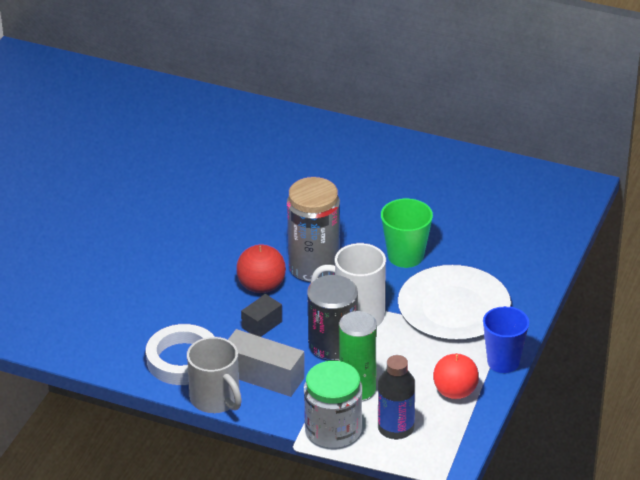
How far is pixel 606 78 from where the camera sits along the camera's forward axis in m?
3.248

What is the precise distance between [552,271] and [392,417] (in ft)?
1.491

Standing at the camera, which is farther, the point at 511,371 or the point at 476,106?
the point at 476,106

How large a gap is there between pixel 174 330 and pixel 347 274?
0.274 metres

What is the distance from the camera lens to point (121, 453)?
13.517 ft

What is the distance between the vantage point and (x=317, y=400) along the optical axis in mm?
2824

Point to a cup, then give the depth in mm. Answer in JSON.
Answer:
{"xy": [406, 231], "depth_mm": 3119}

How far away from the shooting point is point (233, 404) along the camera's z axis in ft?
9.523

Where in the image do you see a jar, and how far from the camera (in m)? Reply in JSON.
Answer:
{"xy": [312, 226], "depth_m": 3.079}

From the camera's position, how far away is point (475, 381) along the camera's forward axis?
2923 mm

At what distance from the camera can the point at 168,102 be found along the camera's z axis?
3532mm

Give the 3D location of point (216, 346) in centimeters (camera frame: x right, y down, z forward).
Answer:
(-15.0, 15.4, 294.4)

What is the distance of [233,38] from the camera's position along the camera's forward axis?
3.494 metres

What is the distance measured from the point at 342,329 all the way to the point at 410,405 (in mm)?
144

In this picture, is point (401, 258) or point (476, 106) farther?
point (476, 106)

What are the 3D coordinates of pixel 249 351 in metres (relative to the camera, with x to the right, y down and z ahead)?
(-0.103, 0.162, 2.955)

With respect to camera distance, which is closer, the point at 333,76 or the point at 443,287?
the point at 443,287

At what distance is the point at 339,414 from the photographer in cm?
282.6

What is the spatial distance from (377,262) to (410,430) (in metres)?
0.295
